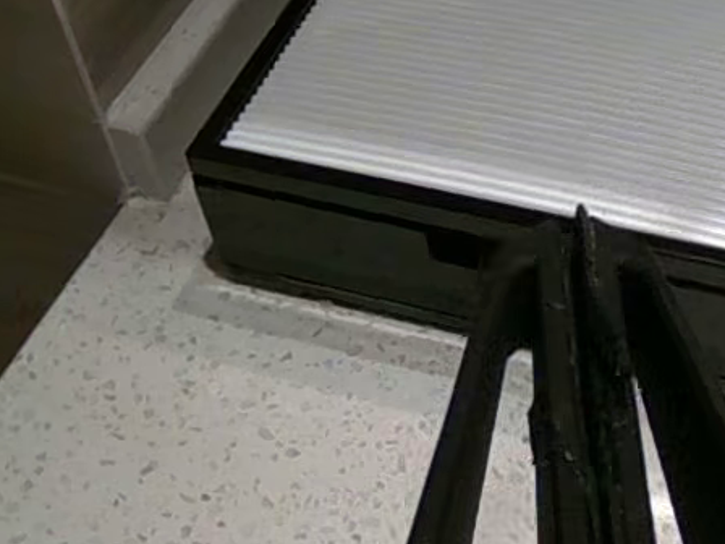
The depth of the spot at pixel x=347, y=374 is 38.1 cm.
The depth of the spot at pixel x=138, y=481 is 36.2 cm.
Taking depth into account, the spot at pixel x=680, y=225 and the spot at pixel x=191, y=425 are 18.0 cm apart.
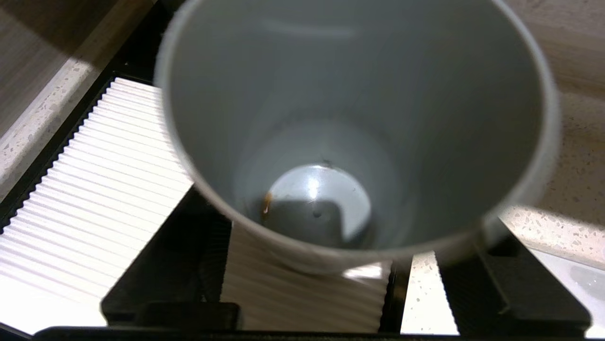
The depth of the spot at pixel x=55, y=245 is 15.3 cm.
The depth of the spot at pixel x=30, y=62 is 21.0 cm.
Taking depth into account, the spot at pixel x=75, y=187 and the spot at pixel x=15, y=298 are 5.7 cm apart.
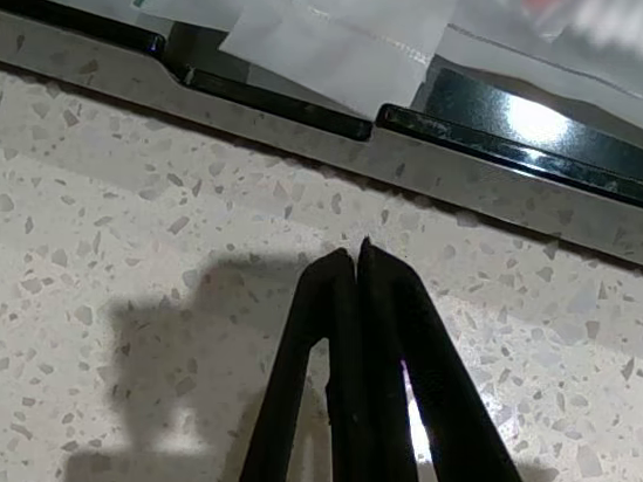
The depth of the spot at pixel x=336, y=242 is 18.9 cm.
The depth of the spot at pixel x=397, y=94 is 15.9 cm.
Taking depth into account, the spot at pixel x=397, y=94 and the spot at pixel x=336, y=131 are 1.5 cm apart.
